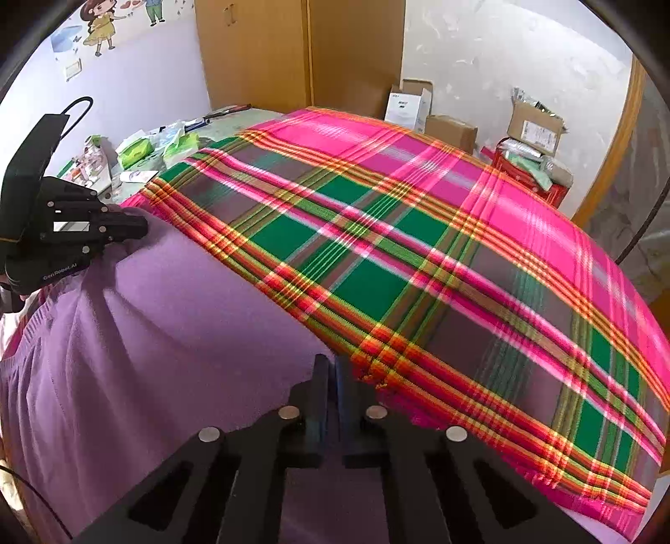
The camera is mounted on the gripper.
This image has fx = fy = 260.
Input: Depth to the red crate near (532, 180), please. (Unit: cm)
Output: About 56.3 centimetres.
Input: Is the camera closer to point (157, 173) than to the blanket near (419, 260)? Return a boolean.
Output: False
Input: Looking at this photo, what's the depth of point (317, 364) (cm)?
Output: I'd estimate 10.9 centimetres.
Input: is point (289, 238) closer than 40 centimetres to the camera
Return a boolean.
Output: True
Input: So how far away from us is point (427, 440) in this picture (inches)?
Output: That's 2.5 inches.
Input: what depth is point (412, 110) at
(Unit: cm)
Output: Around 83.3 centimetres.
